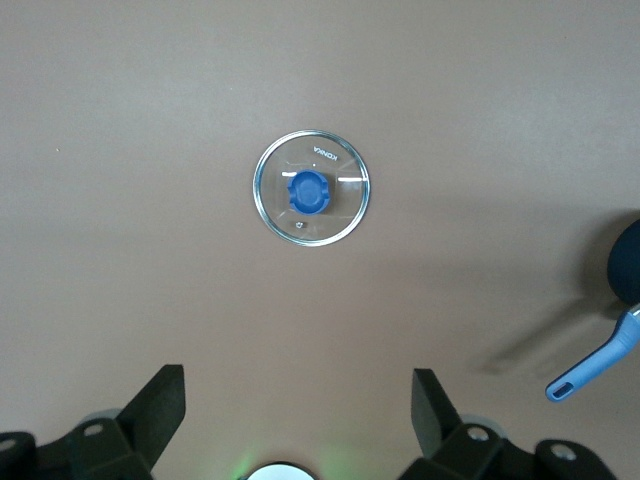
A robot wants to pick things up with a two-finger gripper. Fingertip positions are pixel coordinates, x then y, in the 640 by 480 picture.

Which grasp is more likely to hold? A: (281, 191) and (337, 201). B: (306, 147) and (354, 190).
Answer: A

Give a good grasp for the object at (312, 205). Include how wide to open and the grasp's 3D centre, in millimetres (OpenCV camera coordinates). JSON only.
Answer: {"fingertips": [[288, 172], [332, 208]], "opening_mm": 80, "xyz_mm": [-18, -76, 553]}

